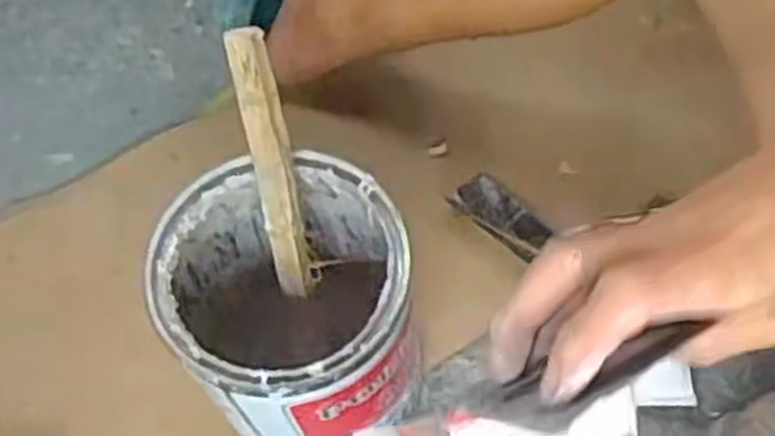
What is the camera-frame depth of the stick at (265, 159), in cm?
58.4
